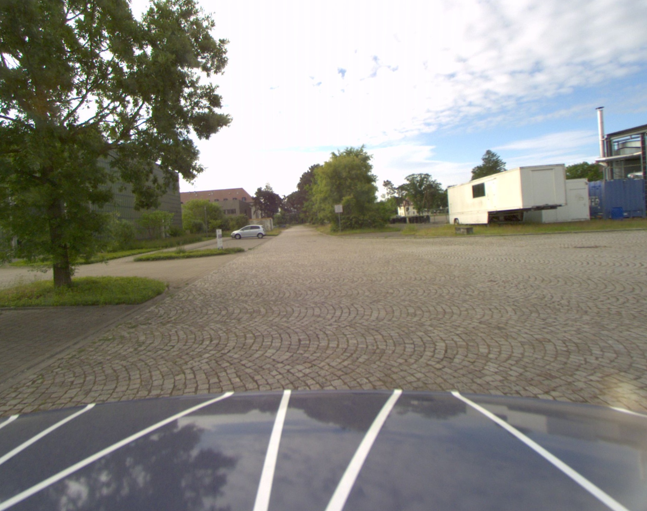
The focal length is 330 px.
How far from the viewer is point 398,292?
288 inches

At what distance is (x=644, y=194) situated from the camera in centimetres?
2395

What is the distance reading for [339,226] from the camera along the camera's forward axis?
35.0 m

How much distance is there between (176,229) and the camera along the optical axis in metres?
38.4

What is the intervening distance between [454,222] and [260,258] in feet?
67.1

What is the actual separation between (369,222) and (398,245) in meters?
15.3

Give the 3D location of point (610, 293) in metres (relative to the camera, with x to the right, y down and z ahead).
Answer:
(5.14, 0.65, 6.66)

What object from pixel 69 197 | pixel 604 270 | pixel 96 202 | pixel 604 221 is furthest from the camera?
pixel 604 221

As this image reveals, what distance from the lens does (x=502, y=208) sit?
22.4m

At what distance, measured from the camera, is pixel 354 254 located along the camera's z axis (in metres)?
14.9

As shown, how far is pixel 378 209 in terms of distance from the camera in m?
35.1

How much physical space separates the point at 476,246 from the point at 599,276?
8524 mm

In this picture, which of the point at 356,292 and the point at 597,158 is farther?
the point at 597,158

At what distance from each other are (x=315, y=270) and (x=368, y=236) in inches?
668

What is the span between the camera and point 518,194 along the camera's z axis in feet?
67.8

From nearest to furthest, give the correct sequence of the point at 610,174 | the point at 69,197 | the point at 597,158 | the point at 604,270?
the point at 69,197, the point at 604,270, the point at 610,174, the point at 597,158

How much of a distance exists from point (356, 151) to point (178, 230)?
78.5 feet

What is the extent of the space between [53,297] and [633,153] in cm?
3843

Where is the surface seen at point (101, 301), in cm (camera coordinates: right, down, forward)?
(-510, 106, 705)

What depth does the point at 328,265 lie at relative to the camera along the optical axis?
11.8 metres

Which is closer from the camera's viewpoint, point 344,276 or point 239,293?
point 239,293

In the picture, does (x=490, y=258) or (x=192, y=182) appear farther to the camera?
(x=490, y=258)

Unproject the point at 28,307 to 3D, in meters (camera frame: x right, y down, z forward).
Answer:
(-6.44, 1.14, 6.56)
